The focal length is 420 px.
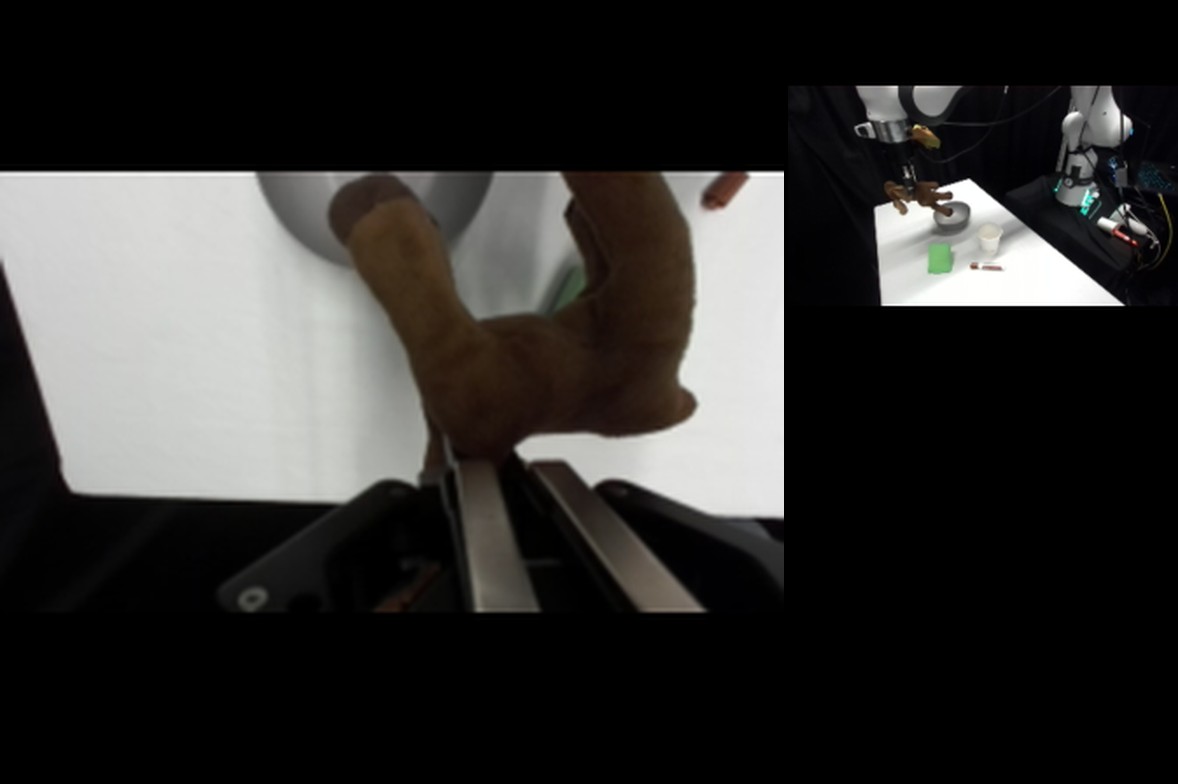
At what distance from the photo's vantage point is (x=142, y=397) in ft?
1.457

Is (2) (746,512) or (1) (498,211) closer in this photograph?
(1) (498,211)

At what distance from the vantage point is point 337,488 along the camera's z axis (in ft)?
1.506

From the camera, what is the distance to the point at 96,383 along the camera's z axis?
44.4 centimetres

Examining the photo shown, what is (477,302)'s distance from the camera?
1.245ft

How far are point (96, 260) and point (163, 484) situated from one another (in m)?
0.243

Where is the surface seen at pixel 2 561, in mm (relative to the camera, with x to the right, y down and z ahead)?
(-466, 196, 503)

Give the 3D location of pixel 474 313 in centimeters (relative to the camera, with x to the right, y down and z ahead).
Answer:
(7.3, -7.6, 38.3)

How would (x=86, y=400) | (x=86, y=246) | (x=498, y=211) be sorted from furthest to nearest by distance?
(x=86, y=400)
(x=86, y=246)
(x=498, y=211)

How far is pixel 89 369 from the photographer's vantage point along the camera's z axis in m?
0.439

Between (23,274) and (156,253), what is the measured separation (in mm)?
142

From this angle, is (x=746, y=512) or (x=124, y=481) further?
(x=124, y=481)

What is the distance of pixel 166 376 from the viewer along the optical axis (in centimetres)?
43.4

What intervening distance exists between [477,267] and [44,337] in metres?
0.438

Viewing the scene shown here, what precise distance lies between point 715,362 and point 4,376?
28.94 inches

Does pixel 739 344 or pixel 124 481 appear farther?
pixel 124 481

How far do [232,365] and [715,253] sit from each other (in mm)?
441

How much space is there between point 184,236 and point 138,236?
0.145 feet

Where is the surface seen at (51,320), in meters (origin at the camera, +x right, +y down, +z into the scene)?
(-0.344, -0.078, 0.425)

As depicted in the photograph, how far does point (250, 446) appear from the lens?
0.452 m

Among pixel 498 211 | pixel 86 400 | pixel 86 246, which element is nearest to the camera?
pixel 498 211

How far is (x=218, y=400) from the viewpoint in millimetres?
437

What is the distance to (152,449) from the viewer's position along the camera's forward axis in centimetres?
46.5
